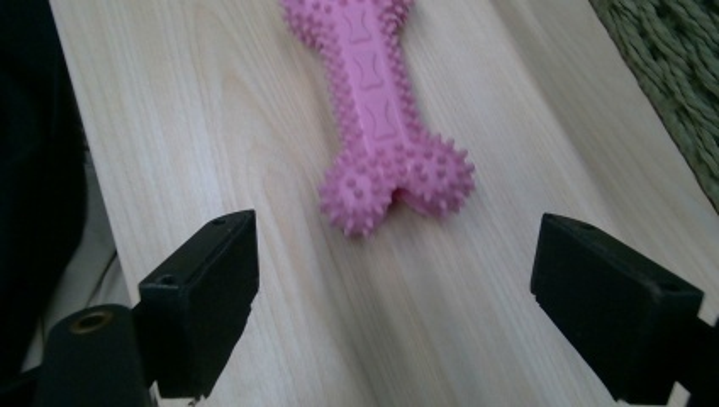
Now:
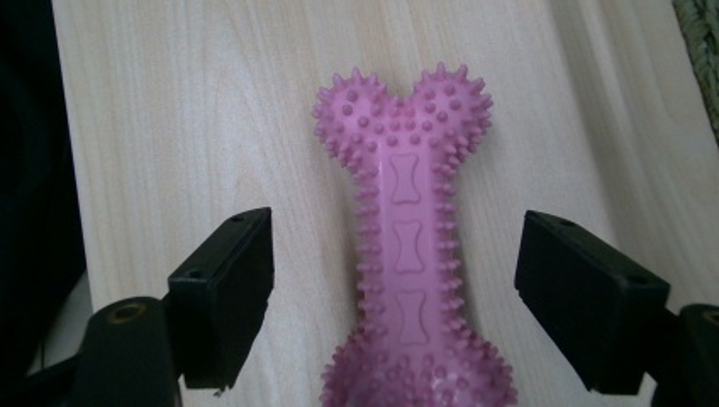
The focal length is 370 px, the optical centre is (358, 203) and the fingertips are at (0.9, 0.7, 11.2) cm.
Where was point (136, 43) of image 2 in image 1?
out of view
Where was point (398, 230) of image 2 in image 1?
[358, 59]
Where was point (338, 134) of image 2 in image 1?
[299, 6]
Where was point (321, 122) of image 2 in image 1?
[285, 2]
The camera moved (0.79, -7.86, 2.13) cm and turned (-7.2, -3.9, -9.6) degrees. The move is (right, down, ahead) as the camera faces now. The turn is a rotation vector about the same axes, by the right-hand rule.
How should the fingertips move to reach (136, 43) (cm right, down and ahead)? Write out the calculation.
Same point in image 1: out of view, so can't triangulate
Estimated depth ≈ 15.3 cm
Right of the camera = (x - centre x) · depth / focal length = (136 - 358) · 15.3 / 370 = -9.2 cm
Down from the camera = (y - centre y) · depth / focal length = (43 - 203) · 15.3 / 370 = -6.6 cm
From the fingertips = (right, down, depth) - fingertips = (-9.2, -6.6, 15.3) - (0.9, 0.7, 11.2) = (-10.1, -7.3, 4.1) cm
Between the fingers? no
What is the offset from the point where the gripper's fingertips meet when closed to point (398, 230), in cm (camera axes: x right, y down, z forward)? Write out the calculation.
Same point in image 1: (358, 59)
Lens distortion: small
With the camera's turn undone = (358, 59) rotated by (7.2, 3.9, 9.6) degrees = (414, 6)
Parallax in y = 6 - 230 = -224 px
Pixels from centre = 6 - 203 = -197 px
Depth = (focal length · move down - pixels from centre · move ahead) / parallax = (370 · (-7.86) - (-197) · 2.13) / (-224) = (-2908.2 - (-419.61)) / (-224) = -2488.59 / (-224) = 11.1 cm
Right of the camera = (x - centre x) · depth / focal length = (398 - 358) · 11.1 / 370 = 1.2 cm
Down from the camera = (y - centre y) · depth / focal length = (230 - 203) · 11.1 / 370 = 0.8 cm
From the fingertips = (right, down, depth) - fingertips = (1.2, 0.8, 11.1) - (0.9, 0.7, 11.2) = (0.3, 0.1, -0.1) cm
Between the fingers? yes
